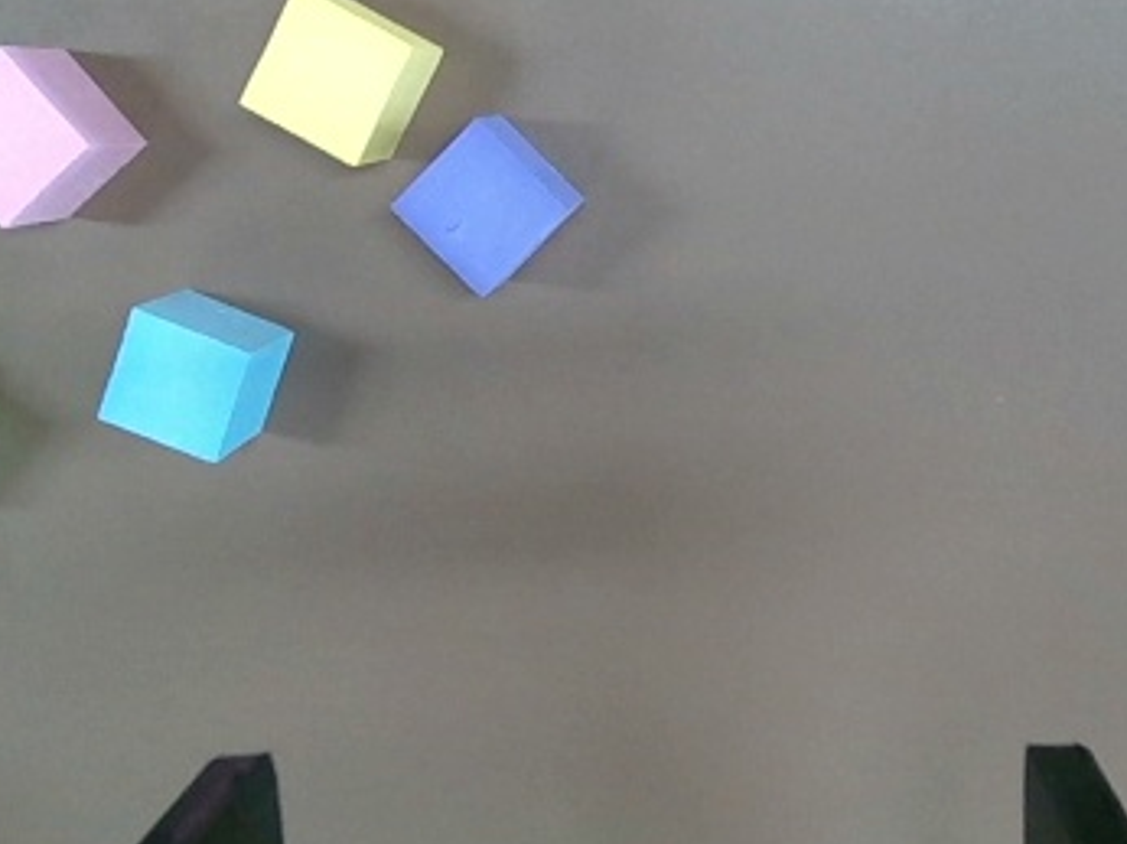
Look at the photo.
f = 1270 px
How wide do my fingers need to spread to hold the light blue block @ (197,363), in centimetres? A rough figure will do. Answer: My estimate is 8 cm.
the depth at the light blue block @ (197,363), in centimetres? A rough figure will do. Answer: About 60 cm.
